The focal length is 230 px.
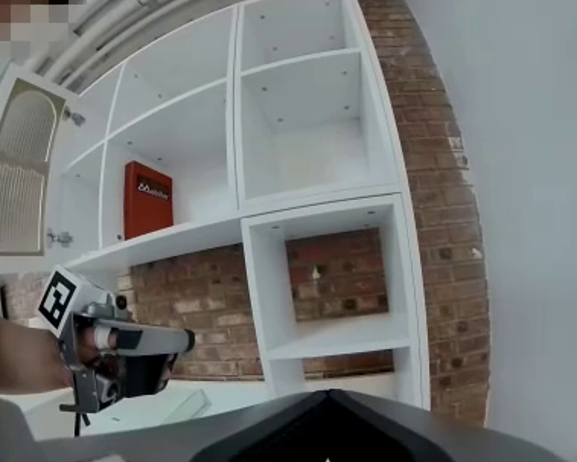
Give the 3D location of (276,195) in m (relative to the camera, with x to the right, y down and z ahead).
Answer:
(-0.022, -0.062, 0.413)

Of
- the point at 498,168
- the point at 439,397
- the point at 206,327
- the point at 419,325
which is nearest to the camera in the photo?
the point at 419,325

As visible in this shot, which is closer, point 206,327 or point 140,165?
point 140,165

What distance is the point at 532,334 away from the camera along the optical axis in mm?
309

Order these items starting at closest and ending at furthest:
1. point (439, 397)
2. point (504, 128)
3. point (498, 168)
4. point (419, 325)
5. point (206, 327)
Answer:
point (419, 325) → point (504, 128) → point (498, 168) → point (439, 397) → point (206, 327)

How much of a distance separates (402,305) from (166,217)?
2.427 ft

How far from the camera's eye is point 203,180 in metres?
0.765

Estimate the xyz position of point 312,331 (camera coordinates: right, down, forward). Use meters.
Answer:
(0.051, 0.228, 0.488)

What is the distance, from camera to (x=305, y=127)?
68.9 cm

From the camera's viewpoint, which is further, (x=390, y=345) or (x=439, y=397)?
(x=439, y=397)

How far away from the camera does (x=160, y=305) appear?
2.717 ft

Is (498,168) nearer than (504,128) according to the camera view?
No

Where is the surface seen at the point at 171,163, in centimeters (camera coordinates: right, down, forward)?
(-41.4, -24.4, 80.5)

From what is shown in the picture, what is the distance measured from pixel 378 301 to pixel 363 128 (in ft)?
1.606

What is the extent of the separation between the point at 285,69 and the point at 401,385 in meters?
0.756

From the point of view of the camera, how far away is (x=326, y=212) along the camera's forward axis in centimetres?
39.3

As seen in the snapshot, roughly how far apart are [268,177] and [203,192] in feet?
0.939

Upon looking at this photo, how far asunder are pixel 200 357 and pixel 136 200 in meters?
0.565

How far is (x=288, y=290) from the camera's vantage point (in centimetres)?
56.1

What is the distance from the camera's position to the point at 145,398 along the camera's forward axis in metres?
0.602

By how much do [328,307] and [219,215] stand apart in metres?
0.417

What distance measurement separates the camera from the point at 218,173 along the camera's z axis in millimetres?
752

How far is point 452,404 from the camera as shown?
490mm
